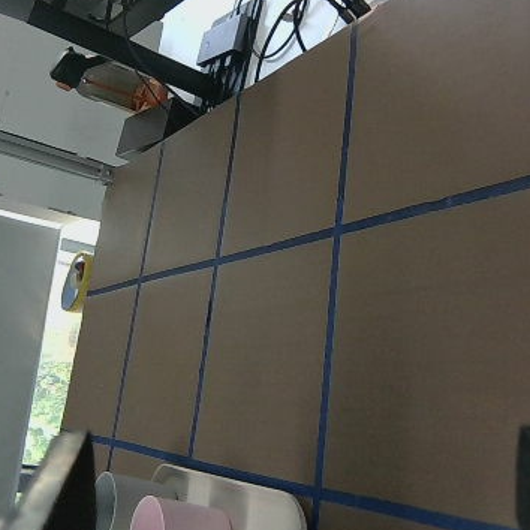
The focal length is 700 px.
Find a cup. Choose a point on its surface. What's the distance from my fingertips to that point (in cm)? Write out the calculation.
Where the fingertips would meet: pixel (301, 443), depth ≈ 16.0 cm
Cup: pixel (165, 526), depth ≈ 64.6 cm
Ahead = object depth − fingertip depth = 64.6 − 16.0 = 48.6 cm
Right of the fingertips ≈ -9.0 cm
Down from the fingertips ≈ 25.2 cm
Straight-line distance = √(ahead² + right² + down²) = √(48.6² + (-9.0)² + 25.2²) = 55.5 cm
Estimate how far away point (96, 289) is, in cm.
122.4
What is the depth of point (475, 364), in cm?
50.3
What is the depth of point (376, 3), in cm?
80.4
